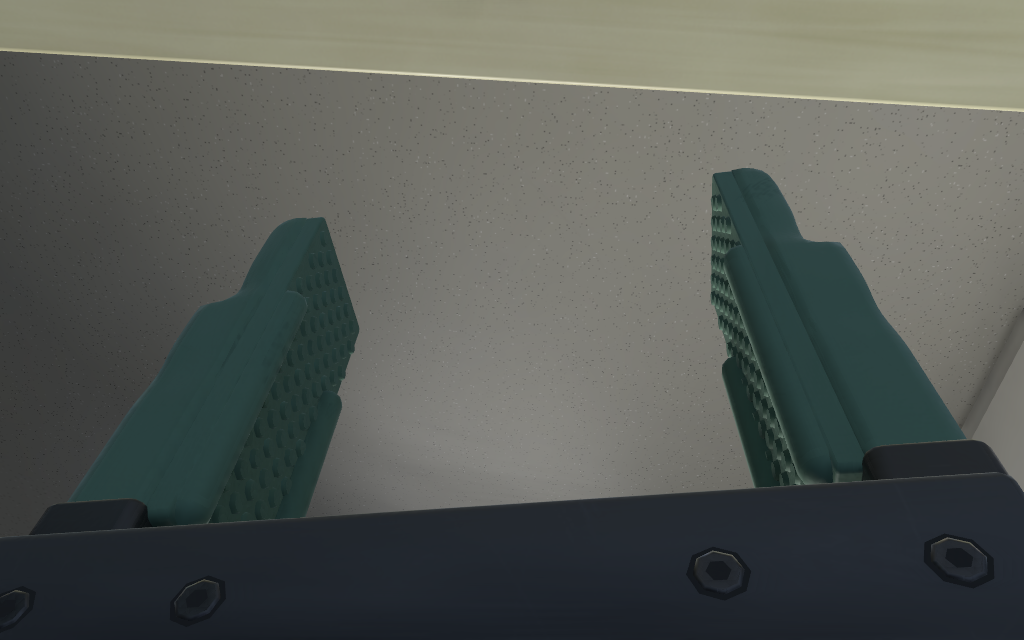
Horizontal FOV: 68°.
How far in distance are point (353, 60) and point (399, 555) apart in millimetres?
380

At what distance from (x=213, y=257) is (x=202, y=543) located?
114.2cm

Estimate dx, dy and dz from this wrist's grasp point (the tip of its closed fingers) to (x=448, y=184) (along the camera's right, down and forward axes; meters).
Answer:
(-0.089, -0.172, 0.888)

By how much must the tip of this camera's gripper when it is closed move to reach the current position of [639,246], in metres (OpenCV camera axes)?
(0.179, -0.091, 0.926)

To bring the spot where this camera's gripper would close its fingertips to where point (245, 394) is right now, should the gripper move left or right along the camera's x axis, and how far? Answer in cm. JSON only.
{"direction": "left", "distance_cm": 3.9}

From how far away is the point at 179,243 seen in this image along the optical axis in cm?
111.7

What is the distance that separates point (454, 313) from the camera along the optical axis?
3.814ft

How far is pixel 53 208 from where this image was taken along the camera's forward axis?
1095 millimetres

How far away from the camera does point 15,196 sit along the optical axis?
1087 millimetres

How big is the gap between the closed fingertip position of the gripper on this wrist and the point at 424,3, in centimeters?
27.8

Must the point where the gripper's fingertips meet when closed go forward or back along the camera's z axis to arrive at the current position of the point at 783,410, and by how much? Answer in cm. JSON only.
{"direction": "back", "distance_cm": 6.3}

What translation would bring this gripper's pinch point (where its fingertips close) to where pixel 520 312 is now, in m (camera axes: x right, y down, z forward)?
(0.011, 0.001, 1.002)

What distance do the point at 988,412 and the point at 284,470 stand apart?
4.079 feet

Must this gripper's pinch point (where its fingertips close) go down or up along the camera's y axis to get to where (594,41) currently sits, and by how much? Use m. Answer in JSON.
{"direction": "up", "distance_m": 0.130}

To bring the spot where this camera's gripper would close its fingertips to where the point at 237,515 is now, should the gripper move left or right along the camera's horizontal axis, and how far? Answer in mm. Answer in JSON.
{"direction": "left", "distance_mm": 40}

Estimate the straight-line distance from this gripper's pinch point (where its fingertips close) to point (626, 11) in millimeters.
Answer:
275

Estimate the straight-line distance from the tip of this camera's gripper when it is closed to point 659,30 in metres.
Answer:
0.279

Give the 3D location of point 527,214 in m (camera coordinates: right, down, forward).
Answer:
(0.022, -0.147, 1.060)

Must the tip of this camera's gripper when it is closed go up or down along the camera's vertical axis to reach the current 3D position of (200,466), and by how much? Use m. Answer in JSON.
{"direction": "down", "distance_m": 0.031}

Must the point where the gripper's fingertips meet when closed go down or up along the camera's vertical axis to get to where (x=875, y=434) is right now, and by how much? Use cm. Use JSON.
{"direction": "down", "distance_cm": 2.5}
